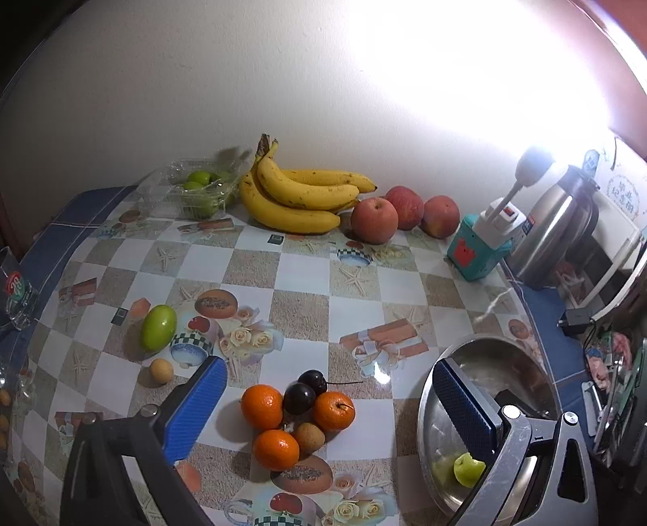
From the viewpoint of this shot, is pixel (275, 211) under 0.59 meters away? Answer yes or no.
Answer: Yes
Could you tell me how far apart the table near (404, 275) and pixel (198, 187) really are? Roughly is fine. Tell me briefly.
Answer: Around 0.37 meters.
Which is farther out, the small brown fruit near (308, 437) or the table near (404, 275)? Answer in a sentence.
Answer: The table is the more distant one.
How far back from the lens is the small yellowish fruit near (161, 370)? Roughly is fine. Answer in a sentence.
Answer: I'd estimate 0.18 meters.
